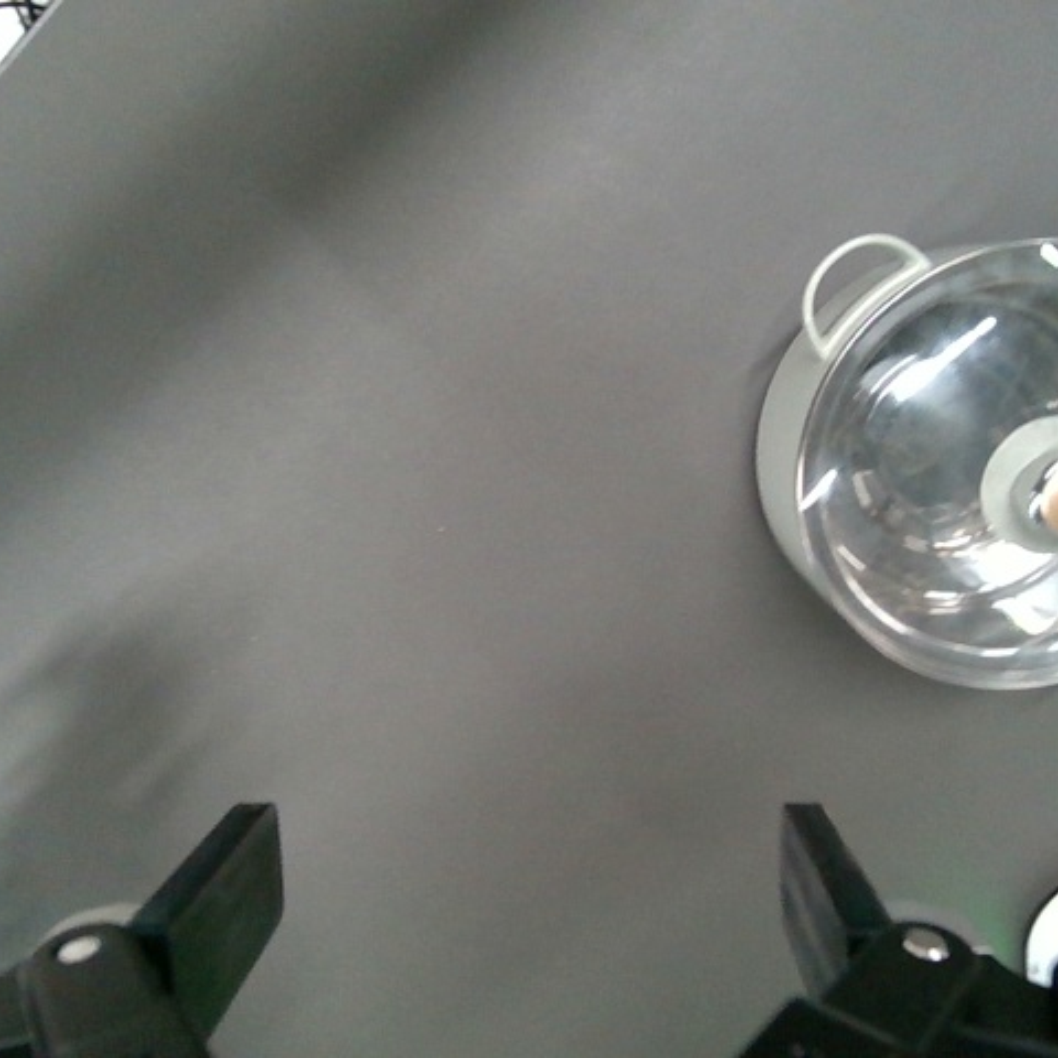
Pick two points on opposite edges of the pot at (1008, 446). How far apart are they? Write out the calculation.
Real span ≈ 22.9 cm
Edges: (1002, 687), (1013, 244)
Span in pixels = √((1013 - 1002)² + (687 - 244)²) = 443 px
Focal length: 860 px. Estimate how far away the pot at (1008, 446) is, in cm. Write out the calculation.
Depth = focal length × real span / span in pixels = 860 × 22.9 / 443 = 44.5 cm
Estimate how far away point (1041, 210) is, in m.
0.54
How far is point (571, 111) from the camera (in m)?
0.54
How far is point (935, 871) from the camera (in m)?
0.65
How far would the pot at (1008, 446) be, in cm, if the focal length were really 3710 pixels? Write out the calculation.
Depth = focal length × real span / span in pixels = 3710 × 22.9 / 443 = 191.8 cm
